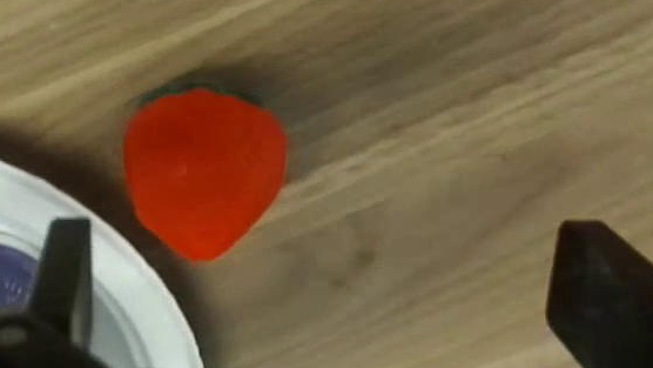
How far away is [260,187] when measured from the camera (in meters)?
0.23

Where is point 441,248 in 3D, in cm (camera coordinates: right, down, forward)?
(3.6, 2.1, 29.7)

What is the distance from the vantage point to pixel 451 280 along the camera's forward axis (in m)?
0.30

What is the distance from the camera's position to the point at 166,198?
0.731ft

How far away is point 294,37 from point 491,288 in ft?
0.37

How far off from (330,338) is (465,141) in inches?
3.21

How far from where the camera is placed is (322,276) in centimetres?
29.3

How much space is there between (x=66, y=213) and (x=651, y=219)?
0.19m

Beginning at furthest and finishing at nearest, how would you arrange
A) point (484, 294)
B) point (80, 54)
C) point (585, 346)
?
point (484, 294), point (80, 54), point (585, 346)

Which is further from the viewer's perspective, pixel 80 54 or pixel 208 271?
pixel 208 271

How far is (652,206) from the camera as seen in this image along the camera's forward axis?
0.31 metres

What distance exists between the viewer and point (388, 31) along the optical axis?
26.0cm

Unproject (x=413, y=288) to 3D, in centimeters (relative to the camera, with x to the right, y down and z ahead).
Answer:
(2.8, 3.5, 30.2)

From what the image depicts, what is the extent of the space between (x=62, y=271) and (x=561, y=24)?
0.19 metres

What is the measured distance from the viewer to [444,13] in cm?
26.1

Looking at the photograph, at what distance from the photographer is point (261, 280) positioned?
0.949 ft

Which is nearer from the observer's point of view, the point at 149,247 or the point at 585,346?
the point at 585,346

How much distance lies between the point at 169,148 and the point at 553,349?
0.17 meters

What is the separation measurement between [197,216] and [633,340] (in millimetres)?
113

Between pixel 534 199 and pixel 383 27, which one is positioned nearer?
pixel 383 27

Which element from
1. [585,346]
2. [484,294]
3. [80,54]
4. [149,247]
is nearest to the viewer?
[585,346]

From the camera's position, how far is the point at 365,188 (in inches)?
11.09

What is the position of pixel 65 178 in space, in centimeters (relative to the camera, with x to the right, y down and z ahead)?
(-8.1, -0.1, 25.9)
